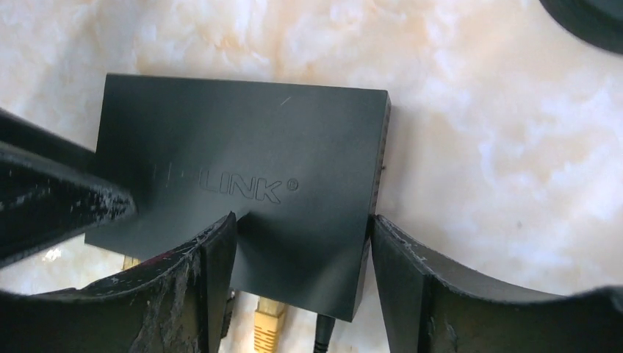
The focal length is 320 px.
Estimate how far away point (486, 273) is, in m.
0.14
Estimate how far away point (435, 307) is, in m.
0.07
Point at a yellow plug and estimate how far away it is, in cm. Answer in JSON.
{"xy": [271, 309], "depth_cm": 15.3}
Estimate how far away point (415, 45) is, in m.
0.15
